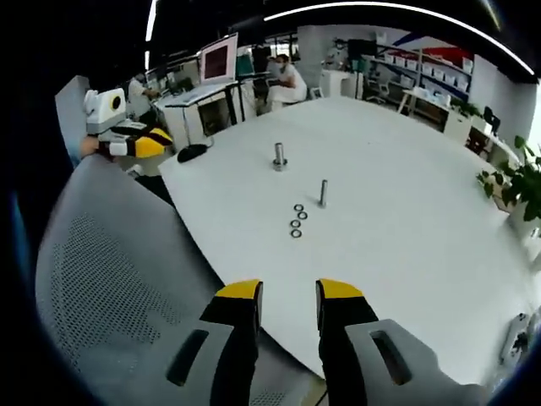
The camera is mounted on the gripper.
- spatial distance the washers at [297, 222] to the stud at [322, 193]: 71 mm
- camera-to-washers at [297, 222] distance: 319 mm
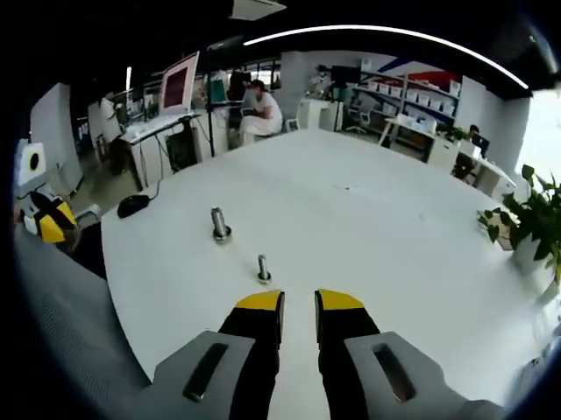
- spatial distance the thicker stud at [218, 224] to the thinner stud at [263, 268]: 116 mm
- camera-to-thicker stud at [218, 224] distance: 293 mm
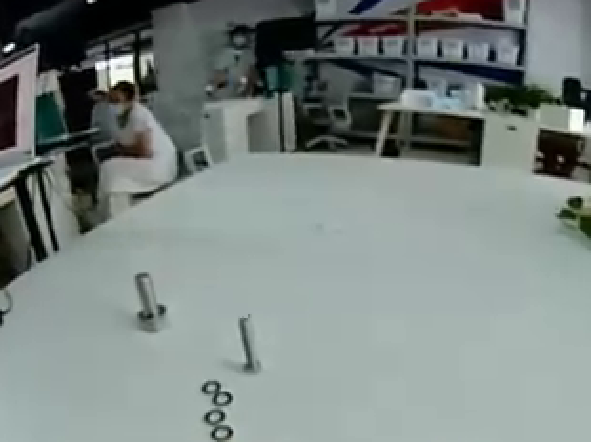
- spatial distance point [366, 174] to the stud at [248, 341]: 743 mm
- camera-to-point [256, 244] distance: 651 mm
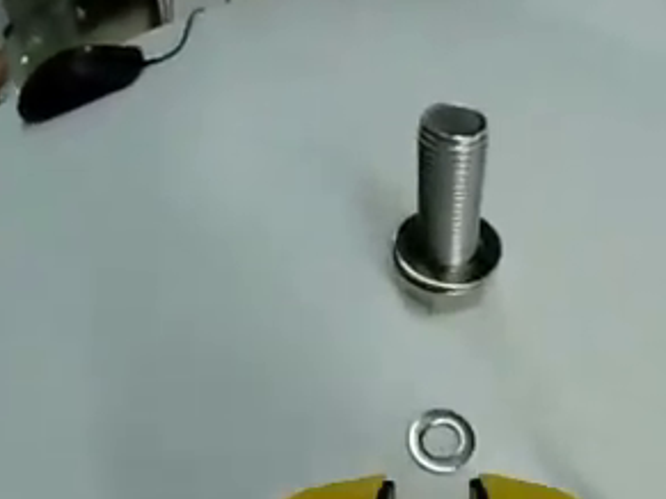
- spatial distance the thick threaded steel stud at [449, 197] to the small flat silver steel washer at [442, 442]: 71 mm
- camera-to-point [591, 58] distance: 278 mm
